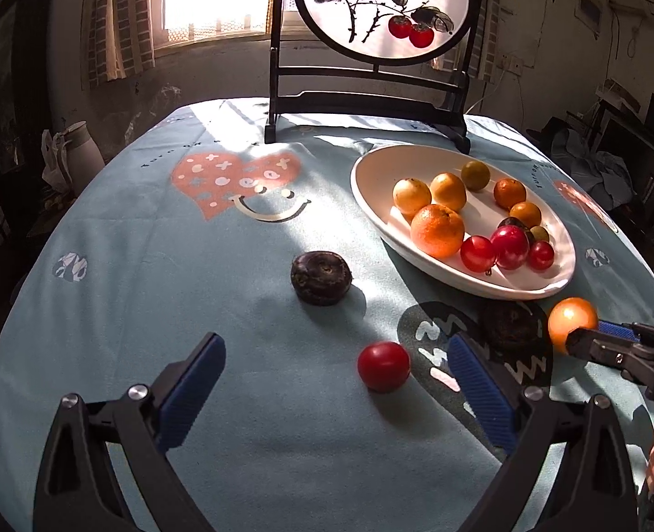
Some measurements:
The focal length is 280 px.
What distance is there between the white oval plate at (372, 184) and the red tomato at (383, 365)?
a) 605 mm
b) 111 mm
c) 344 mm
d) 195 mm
d
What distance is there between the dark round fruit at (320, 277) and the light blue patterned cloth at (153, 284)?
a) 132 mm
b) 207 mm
a
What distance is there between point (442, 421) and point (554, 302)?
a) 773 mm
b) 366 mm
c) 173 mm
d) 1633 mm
c
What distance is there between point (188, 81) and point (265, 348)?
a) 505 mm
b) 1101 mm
b
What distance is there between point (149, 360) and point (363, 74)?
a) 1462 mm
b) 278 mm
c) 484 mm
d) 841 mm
c
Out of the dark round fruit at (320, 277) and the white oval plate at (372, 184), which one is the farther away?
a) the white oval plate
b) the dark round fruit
a
